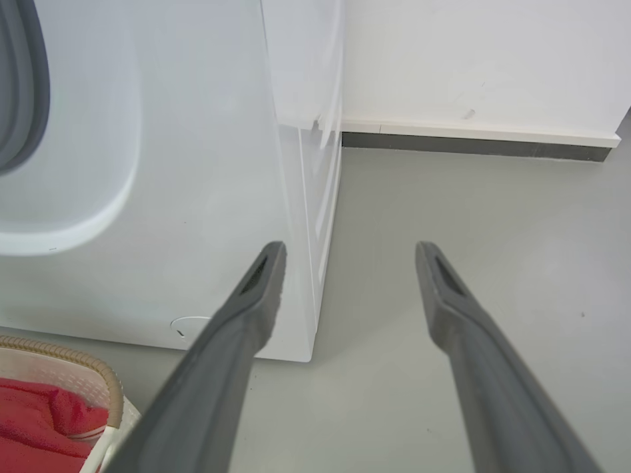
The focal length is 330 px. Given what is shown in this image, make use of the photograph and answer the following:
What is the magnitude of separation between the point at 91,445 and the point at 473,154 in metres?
0.93

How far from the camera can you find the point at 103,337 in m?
0.48

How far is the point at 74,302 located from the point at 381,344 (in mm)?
404

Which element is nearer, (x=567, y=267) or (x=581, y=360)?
(x=581, y=360)

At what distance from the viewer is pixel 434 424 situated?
16.39 inches

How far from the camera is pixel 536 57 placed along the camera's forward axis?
25.58 inches

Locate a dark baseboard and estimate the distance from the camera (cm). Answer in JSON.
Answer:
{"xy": [472, 146], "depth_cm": 82.1}

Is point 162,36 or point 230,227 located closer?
point 162,36

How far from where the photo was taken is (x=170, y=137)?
20.7 cm

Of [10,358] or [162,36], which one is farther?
[10,358]

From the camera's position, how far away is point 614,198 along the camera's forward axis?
688 mm

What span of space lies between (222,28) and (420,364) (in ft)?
1.54

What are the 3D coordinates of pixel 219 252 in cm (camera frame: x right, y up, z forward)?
(-8.2, -1.4, 29.0)

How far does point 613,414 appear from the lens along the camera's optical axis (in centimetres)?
39.9

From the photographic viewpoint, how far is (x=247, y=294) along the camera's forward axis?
0.296 feet

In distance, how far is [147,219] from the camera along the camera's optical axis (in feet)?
0.88

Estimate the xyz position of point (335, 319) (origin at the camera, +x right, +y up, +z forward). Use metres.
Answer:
(0.033, -0.134, 0.535)

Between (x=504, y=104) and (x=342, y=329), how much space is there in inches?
25.44
